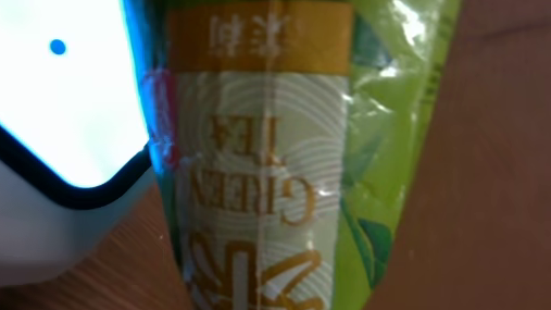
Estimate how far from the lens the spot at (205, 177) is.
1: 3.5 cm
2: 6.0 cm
2
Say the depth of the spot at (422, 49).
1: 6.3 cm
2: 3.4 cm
1
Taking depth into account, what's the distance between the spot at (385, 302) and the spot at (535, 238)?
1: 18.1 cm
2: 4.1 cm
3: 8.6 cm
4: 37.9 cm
1
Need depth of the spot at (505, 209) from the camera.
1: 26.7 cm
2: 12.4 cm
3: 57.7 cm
1
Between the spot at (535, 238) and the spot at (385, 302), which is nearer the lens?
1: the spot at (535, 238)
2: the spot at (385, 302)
1
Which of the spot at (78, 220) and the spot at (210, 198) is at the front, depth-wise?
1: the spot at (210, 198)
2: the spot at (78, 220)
1
